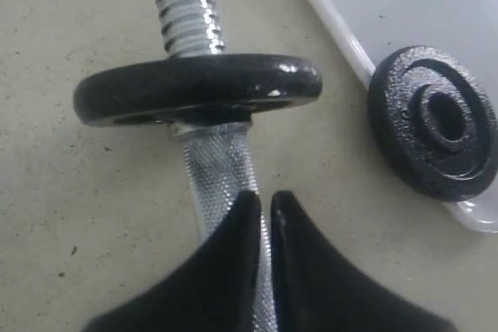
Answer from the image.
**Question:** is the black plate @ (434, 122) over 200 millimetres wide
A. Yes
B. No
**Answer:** B. No

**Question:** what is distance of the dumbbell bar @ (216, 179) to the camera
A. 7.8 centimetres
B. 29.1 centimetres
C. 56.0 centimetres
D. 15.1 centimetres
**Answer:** D. 15.1 centimetres

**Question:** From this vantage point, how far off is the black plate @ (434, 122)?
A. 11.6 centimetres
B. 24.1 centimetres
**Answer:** B. 24.1 centimetres

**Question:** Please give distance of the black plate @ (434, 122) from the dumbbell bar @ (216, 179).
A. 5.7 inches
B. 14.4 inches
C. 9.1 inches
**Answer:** A. 5.7 inches

